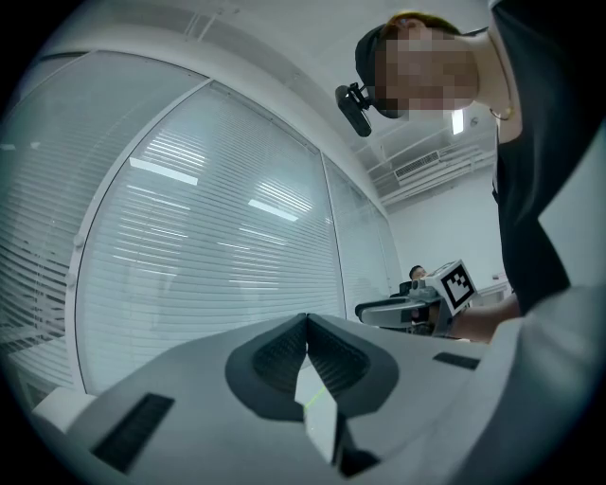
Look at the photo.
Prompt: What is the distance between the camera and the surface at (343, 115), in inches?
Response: Roughly 64.8 in

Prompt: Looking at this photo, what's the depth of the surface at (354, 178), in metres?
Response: Roughly 1.694 m

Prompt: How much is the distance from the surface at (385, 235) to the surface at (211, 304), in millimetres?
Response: Roughly 2372 mm

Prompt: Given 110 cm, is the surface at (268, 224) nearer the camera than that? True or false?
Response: True

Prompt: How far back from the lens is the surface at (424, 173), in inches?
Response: Roughly 74.8 in

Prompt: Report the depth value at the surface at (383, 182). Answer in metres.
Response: Roughly 2.764 m

